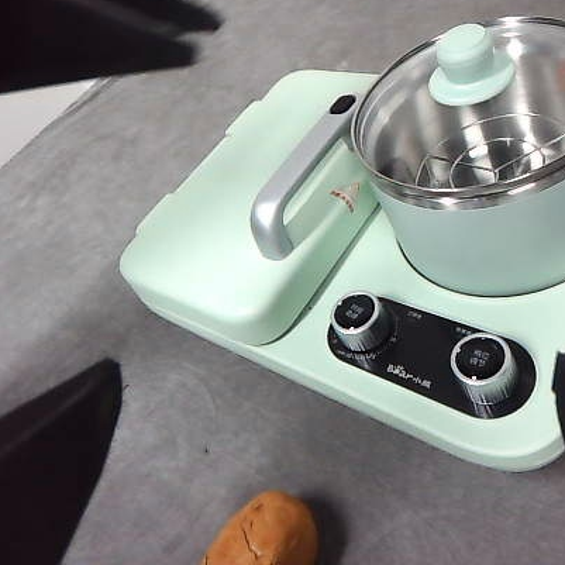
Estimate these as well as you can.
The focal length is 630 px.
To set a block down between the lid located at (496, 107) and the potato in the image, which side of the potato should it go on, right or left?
right

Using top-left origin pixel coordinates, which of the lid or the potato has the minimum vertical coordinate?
the lid

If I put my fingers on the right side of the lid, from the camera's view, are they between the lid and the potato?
no

